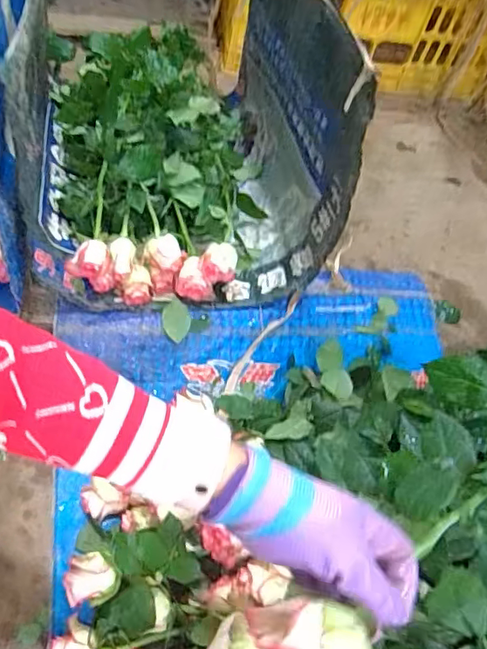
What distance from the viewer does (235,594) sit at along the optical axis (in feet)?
1.772

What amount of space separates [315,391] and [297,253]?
20.0cm

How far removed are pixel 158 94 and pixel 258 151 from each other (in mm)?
212

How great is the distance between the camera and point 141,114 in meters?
0.922

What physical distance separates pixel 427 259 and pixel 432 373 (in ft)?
1.867

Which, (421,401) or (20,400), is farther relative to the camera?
(421,401)

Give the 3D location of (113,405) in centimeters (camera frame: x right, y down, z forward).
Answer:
(-8.6, 5.2, 33.2)

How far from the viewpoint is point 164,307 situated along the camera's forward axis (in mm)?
772

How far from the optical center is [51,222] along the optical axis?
2.550 feet

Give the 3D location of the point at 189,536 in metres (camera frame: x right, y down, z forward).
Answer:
(-0.069, 0.250, 0.622)

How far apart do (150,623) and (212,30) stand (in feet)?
4.851

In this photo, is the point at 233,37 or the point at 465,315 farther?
the point at 233,37

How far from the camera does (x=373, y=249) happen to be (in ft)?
3.758

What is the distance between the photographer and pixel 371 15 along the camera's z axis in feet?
4.864

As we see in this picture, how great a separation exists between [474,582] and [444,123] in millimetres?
1267

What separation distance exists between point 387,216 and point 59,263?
76.0 cm

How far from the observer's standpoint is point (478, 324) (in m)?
1.047

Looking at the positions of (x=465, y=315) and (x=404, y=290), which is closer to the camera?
(x=404, y=290)

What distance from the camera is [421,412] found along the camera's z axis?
0.654 meters

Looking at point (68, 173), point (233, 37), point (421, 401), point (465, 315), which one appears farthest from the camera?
point (233, 37)

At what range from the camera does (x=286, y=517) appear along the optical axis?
0.328 meters

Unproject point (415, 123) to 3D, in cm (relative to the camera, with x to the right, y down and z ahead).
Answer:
(41.4, -51.1, 149.2)

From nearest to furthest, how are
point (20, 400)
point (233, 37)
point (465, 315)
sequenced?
point (20, 400) < point (465, 315) < point (233, 37)
